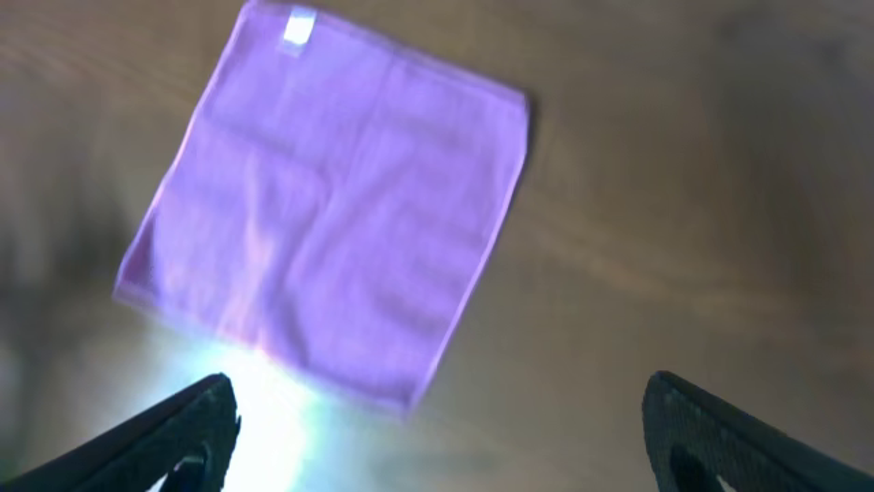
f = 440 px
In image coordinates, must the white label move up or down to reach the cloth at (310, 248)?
Down
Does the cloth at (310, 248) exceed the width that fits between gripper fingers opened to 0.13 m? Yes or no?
Yes
